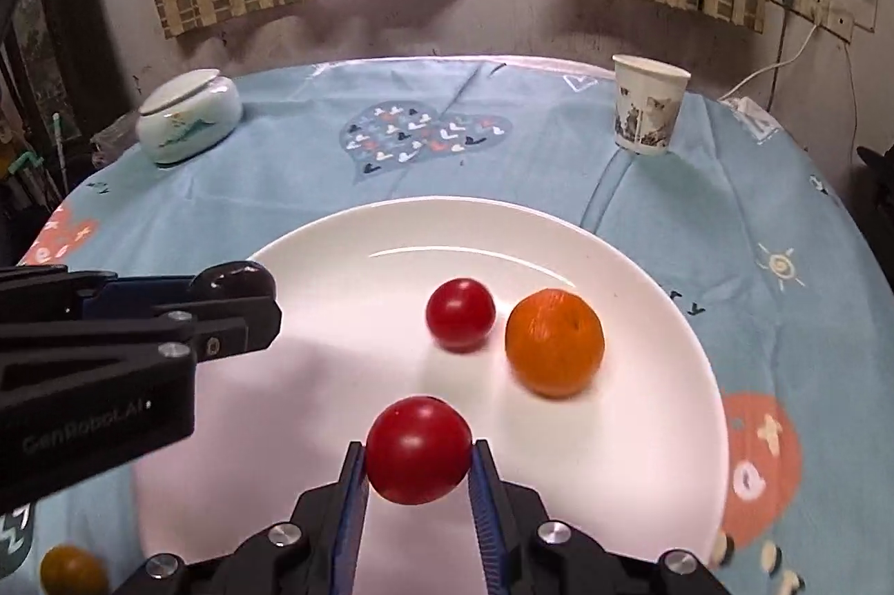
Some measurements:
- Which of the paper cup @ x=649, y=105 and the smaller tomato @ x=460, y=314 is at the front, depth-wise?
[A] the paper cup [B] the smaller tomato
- [B] the smaller tomato
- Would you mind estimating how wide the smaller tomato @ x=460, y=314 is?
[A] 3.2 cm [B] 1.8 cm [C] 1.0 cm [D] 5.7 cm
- [A] 3.2 cm
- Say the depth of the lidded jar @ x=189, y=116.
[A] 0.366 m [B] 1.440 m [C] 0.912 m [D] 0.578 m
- [A] 0.366 m
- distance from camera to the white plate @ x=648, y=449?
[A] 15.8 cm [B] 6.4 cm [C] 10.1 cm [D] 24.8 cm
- [A] 15.8 cm
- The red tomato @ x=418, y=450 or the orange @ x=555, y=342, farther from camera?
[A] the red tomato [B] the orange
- [B] the orange
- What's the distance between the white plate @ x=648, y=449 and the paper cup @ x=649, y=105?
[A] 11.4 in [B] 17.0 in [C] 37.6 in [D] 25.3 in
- [A] 11.4 in
